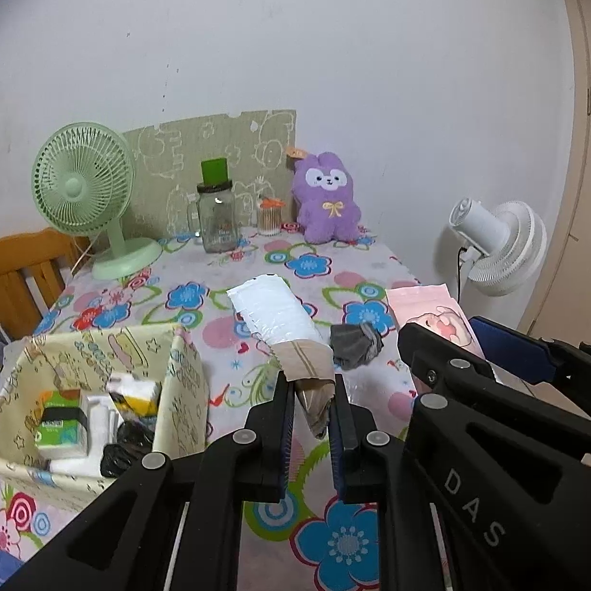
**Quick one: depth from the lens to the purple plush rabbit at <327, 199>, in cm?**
58.5 centimetres

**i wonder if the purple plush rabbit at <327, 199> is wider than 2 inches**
yep

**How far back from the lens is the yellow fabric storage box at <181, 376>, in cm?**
21.1 centimetres

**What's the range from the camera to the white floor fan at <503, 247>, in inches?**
25.3 inches

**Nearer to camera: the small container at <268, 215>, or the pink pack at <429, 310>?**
the pink pack

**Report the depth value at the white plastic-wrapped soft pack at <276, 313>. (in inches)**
5.3 inches

